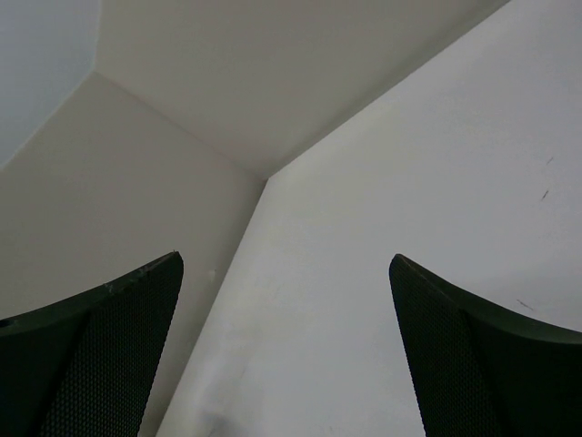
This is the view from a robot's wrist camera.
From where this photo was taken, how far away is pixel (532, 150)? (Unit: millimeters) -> 325 mm
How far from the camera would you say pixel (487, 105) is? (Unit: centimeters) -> 41 cm
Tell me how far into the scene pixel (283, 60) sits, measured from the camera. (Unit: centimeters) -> 71 cm
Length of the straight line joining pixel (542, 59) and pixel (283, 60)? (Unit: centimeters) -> 47 cm
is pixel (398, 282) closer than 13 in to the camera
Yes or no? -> Yes
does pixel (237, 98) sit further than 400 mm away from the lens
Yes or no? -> Yes
